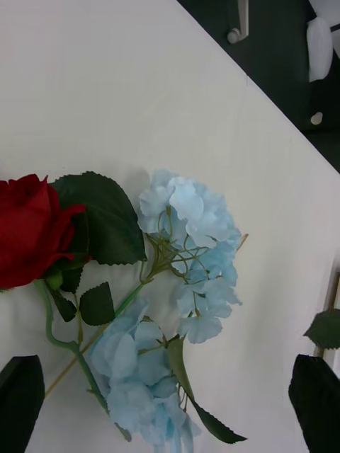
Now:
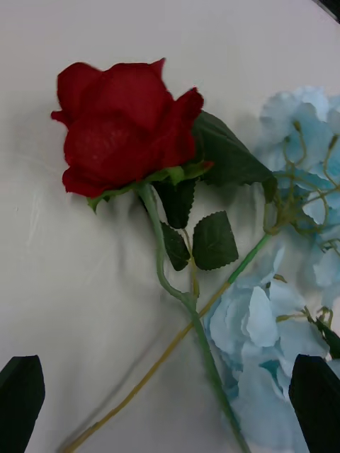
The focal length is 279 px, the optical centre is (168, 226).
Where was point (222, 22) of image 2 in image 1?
[121, 77]
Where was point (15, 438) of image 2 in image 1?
on the gripper
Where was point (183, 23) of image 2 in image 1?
[79, 84]
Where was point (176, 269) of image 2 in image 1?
[66, 321]
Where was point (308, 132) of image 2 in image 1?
[176, 216]
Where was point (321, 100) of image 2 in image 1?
[188, 193]
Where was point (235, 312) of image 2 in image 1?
[109, 351]
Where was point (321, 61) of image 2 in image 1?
[214, 107]
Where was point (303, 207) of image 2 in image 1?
[171, 263]
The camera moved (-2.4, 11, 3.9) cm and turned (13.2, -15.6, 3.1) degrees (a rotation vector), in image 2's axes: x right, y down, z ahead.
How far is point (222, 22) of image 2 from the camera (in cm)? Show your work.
In image 1: (121, 77)
Lens distortion: too large to triangulate
Estimated depth ~ 25.0 cm
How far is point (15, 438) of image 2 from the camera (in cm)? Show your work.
In image 1: it moves with the camera, so can't triangulate
Estimated depth ~ 8.2 cm
